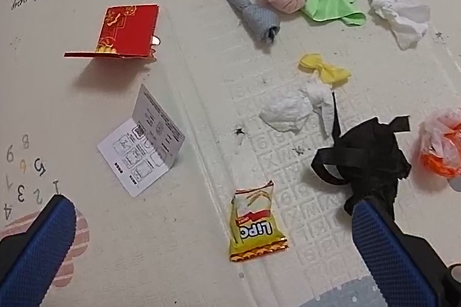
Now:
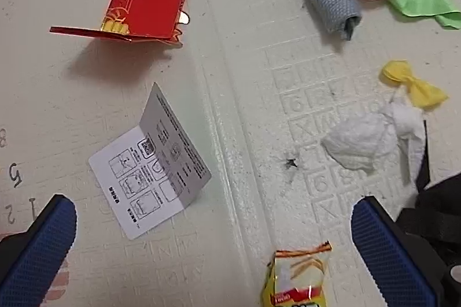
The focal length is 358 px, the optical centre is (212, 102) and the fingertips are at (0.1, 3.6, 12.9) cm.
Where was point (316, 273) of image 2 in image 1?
[264, 200]
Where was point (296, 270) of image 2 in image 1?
[250, 199]
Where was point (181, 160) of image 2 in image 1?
[164, 133]
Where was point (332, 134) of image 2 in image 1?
[265, 108]
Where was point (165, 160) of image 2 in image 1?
[153, 137]
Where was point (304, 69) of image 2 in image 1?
[243, 67]
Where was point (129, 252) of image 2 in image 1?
[133, 207]
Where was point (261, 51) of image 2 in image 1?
[212, 58]
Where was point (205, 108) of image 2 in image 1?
[176, 100]
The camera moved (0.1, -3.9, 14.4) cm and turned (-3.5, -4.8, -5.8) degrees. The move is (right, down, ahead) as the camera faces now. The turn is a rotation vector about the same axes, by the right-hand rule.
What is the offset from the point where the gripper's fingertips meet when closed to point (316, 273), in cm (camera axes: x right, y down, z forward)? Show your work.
In image 1: (264, 200)
Lens distortion: too large to triangulate
Estimated depth: about 24.6 cm
Right of the camera: about 8.1 cm
Down from the camera: about 13.3 cm
Offset = (right, down, depth) - fingertips = (8.1, 13.3, 24.6) - (0.1, 3.6, 12.9) = (8.0, 9.7, 11.7) cm
Is that point where the fingertips would close? no
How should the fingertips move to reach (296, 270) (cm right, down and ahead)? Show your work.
In image 1: (250, 199)
Lens distortion: too large to triangulate
Estimated depth: about 25.1 cm
Right of the camera: about 6.6 cm
Down from the camera: about 13.1 cm
Offset = (right, down, depth) - fingertips = (6.6, 13.1, 25.1) - (0.1, 3.6, 12.9) = (6.5, 9.5, 12.2) cm
Is that point where the fingertips would close? no
